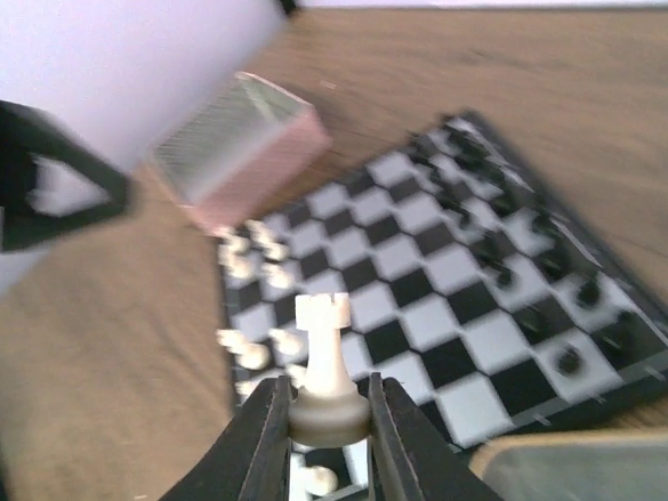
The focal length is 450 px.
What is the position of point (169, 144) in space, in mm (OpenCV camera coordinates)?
(-213, -138, 568)

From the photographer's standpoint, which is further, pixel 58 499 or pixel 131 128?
pixel 131 128

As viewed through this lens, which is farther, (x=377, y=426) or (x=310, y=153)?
(x=310, y=153)

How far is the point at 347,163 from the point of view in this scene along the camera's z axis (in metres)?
0.47

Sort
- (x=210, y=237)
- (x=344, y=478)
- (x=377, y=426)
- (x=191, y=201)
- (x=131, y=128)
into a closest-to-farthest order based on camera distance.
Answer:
(x=377, y=426) < (x=344, y=478) < (x=210, y=237) < (x=191, y=201) < (x=131, y=128)

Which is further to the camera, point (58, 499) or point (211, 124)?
point (211, 124)

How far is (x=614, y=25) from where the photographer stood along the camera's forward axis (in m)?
0.43

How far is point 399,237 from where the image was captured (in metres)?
0.36

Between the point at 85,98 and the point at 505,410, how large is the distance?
2.198 feet

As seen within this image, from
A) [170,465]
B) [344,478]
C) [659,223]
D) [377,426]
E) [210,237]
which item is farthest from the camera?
[210,237]

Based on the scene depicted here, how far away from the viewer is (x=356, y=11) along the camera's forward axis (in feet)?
2.20

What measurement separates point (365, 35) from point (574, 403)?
53.6 centimetres

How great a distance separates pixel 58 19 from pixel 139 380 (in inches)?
19.71

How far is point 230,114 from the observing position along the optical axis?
594mm

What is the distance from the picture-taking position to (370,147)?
467 mm

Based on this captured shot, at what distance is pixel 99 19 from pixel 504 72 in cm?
54.6

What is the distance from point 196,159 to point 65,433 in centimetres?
35.3

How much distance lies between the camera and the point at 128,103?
673mm

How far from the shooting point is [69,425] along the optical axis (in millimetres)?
403

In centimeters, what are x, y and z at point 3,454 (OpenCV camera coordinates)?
(-31.3, 19.4, 41.2)

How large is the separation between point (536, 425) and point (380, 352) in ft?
0.34

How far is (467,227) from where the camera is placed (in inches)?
13.41

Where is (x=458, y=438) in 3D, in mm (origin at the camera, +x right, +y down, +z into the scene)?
(72, 109, 259)
